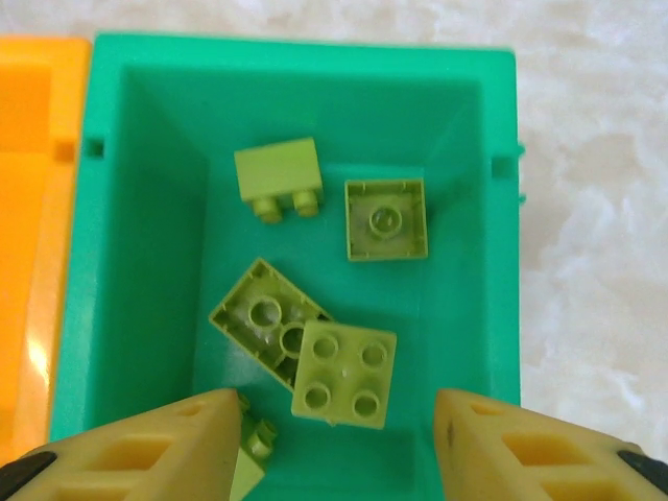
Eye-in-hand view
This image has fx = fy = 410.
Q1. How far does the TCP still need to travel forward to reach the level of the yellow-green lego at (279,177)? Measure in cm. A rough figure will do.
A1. 8 centimetres

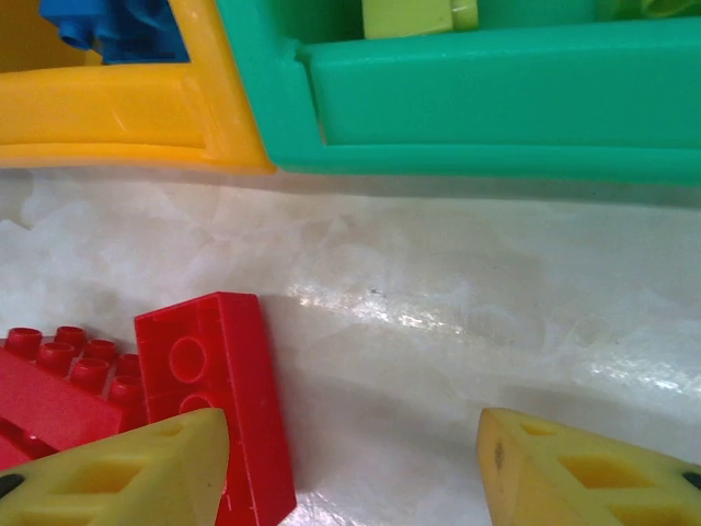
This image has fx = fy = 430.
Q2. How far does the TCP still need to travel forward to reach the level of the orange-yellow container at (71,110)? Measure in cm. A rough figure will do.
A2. 6 centimetres

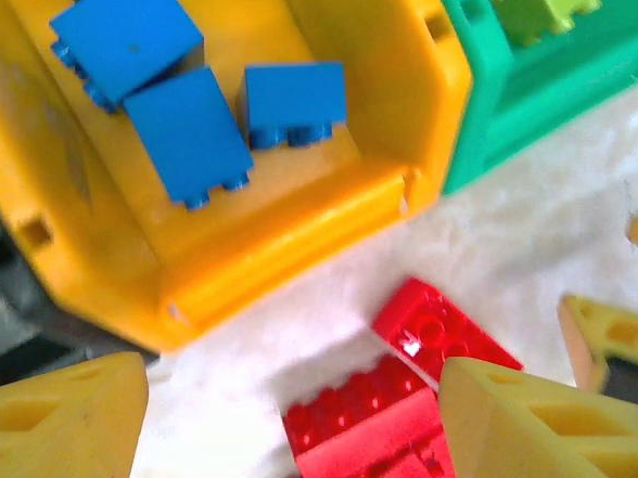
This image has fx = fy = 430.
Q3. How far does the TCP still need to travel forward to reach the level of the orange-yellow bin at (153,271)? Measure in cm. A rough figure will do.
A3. 6 centimetres

